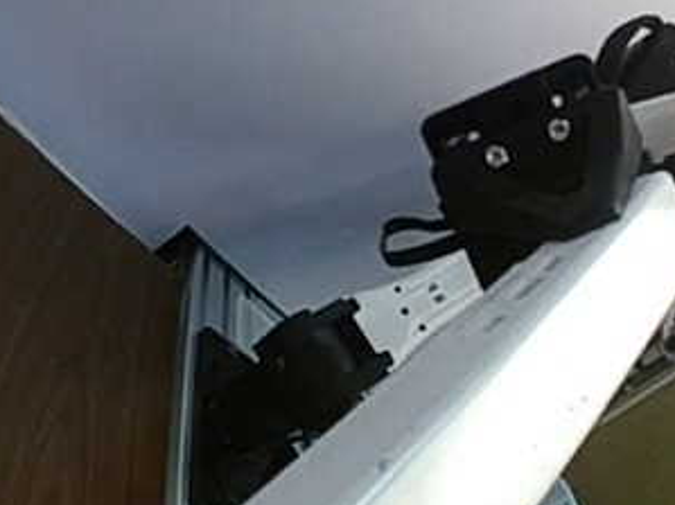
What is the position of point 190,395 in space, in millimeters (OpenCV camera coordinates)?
(-119, 115, 600)

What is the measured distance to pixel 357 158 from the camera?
0.72 m

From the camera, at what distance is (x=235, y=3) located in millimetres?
619

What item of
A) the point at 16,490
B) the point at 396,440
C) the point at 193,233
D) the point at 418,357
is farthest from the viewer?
the point at 193,233

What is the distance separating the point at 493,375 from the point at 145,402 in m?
0.48

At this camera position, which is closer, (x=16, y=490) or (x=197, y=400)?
(x=16, y=490)

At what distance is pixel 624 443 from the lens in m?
2.77

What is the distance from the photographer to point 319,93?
67.4 cm

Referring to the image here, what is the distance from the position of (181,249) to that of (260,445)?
24.3 centimetres

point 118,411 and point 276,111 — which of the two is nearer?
point 118,411

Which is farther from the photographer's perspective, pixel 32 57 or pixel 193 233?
pixel 193 233

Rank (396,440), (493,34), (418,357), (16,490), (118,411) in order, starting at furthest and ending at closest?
(493,34)
(118,411)
(16,490)
(418,357)
(396,440)

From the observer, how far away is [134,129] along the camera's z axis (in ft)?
2.21

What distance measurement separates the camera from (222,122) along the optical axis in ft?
2.24

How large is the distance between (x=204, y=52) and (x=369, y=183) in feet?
0.67

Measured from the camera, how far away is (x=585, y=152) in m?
0.22

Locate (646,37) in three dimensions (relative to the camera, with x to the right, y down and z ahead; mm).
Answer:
(136, -96, 308)

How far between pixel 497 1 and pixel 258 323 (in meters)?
0.39

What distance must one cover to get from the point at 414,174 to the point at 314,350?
0.26 meters

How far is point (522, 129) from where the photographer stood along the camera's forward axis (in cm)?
23.1

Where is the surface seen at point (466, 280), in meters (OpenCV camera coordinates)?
(0.098, 0.022, 0.575)

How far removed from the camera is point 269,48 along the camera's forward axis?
0.65 metres

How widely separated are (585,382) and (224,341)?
1.847 feet
